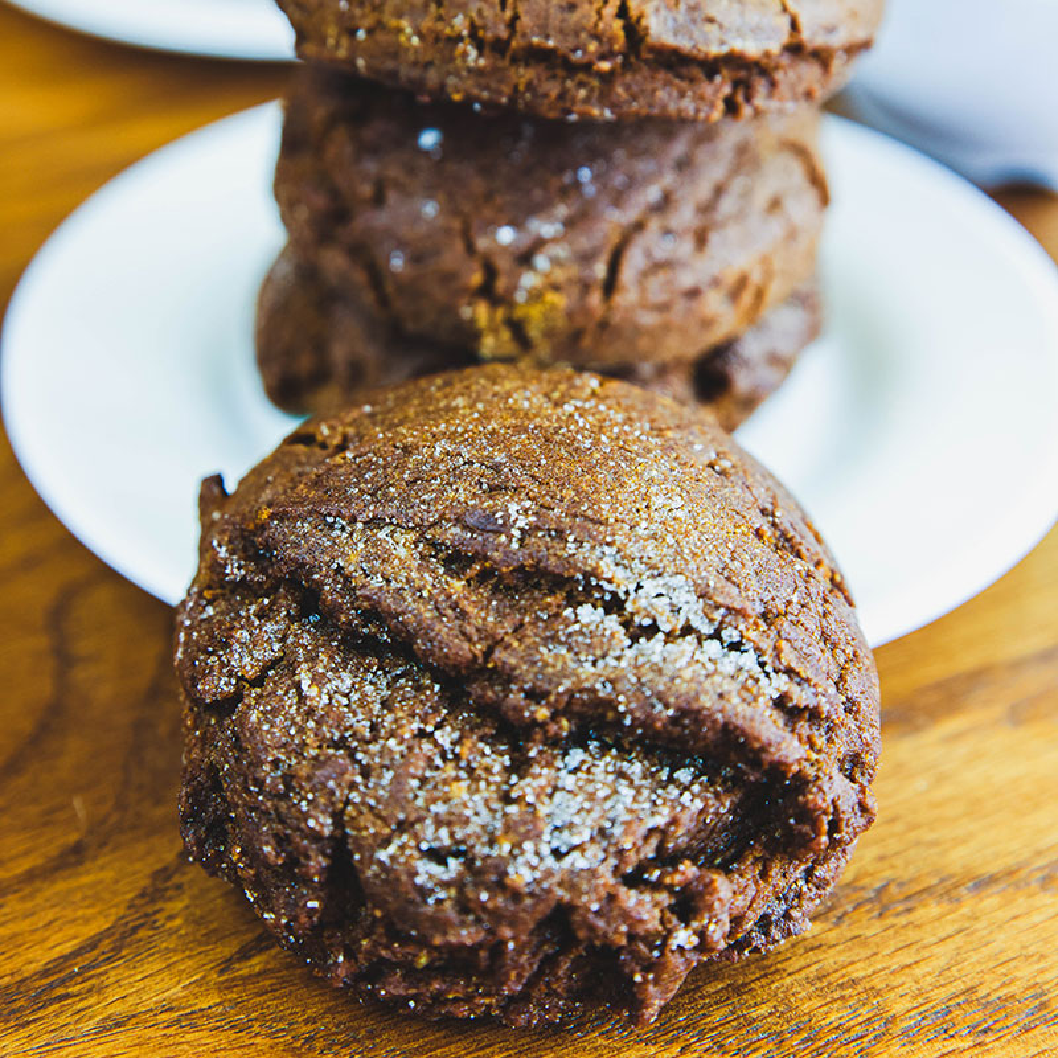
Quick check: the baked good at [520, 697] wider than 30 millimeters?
yes
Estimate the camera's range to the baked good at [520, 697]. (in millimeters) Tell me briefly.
That's 176 millimeters.
